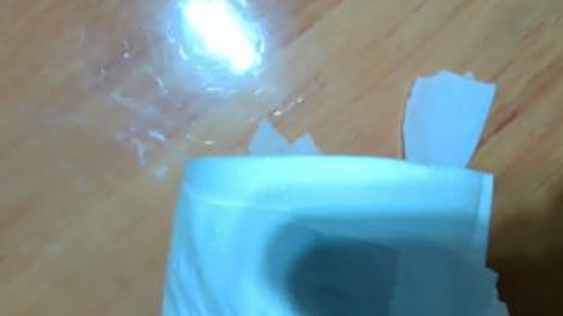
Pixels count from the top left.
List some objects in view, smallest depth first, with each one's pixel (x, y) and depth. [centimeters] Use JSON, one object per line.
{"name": "torn white paper piece", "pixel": [446, 112], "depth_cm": 30.5}
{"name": "torn white paper piece", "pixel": [266, 141], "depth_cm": 31.0}

